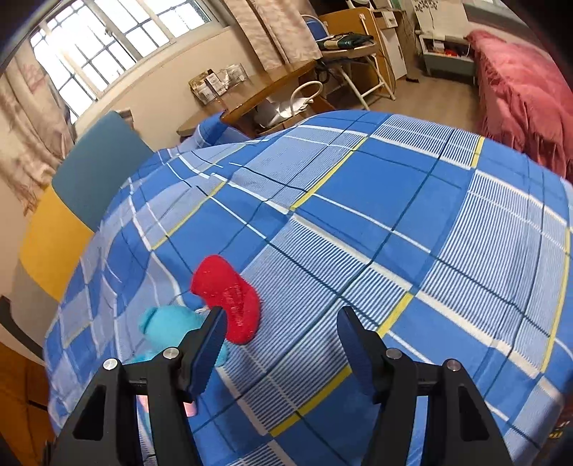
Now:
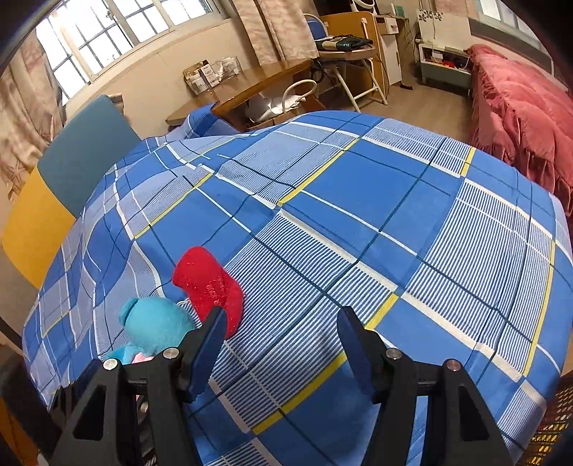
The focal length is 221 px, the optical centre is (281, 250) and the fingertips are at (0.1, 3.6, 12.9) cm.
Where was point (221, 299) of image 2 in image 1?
[238, 305]
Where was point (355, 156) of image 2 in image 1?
[365, 156]
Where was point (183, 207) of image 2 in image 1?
[198, 216]
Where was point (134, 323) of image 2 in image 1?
[153, 331]
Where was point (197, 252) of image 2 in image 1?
[213, 260]
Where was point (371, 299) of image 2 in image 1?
[386, 300]
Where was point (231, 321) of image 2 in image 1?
[248, 326]
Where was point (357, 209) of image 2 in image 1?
[368, 209]
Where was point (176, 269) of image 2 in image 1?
[194, 278]
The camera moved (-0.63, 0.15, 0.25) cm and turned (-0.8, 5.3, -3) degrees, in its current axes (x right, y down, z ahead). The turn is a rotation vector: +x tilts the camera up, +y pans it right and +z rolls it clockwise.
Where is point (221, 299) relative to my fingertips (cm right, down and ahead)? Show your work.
Match in image 1: (238, 305)
Lens distortion: small
Corrected for the turn = (238, 305) rotated by (0.8, -5.3, 3) degrees = (214, 300)
Shift in x = 214 - 221 = -7 px, too small to triangulate
Depth ~ 19.1 cm
Right of the camera ~ -5.4 cm
Down from the camera ~ 4.4 cm
Offset = (right, down, depth) - fingertips = (-5.4, 4.4, 19.1) - (0.1, 3.6, 12.9) = (-5.5, 0.8, 6.2) cm
Between the fingers? no
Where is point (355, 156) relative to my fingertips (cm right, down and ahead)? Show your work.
Match in image 1: (365, 156)
Lens distortion: too large to triangulate
Depth ~ 26.4 cm
Right of the camera ~ 10.0 cm
Down from the camera ~ -12.5 cm
Offset = (right, down, depth) - fingertips = (10.0, -12.5, 26.4) - (0.1, 3.6, 12.9) = (9.9, -16.1, 13.5) cm
Between the fingers? no
